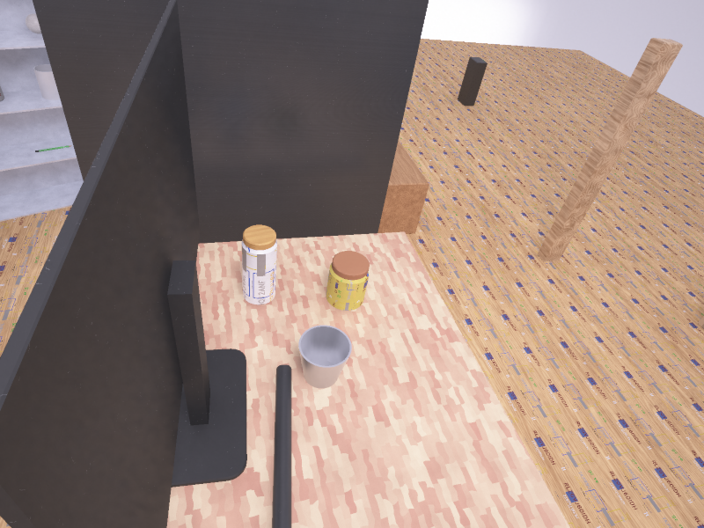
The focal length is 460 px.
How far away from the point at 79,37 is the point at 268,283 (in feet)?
1.831

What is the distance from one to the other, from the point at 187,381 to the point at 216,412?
4.51 inches

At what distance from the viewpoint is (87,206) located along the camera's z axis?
25.3cm

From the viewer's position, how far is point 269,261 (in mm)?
803

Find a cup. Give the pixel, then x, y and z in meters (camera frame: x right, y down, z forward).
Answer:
(324, 353), at (-0.048, 0.153, 0.784)

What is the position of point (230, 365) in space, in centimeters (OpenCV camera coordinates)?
(-20.0, 16.6, 74.9)

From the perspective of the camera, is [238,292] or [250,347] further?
[238,292]

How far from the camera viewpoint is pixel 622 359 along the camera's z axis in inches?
70.91

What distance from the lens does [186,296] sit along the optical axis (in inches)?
19.44

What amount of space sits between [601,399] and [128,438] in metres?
1.722

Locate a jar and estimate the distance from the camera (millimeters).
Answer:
(259,264), 796 millimeters

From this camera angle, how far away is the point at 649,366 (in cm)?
179.2

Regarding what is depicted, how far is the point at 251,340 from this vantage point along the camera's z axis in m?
0.806

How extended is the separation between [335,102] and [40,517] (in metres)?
0.968

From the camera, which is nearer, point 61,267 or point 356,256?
point 61,267

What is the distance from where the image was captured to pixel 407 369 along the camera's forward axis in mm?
805

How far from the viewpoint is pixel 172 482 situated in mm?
601

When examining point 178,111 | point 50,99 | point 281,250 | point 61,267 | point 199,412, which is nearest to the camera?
point 61,267

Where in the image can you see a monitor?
(121, 334)

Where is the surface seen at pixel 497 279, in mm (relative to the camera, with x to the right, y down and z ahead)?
(659, 70, 2067)
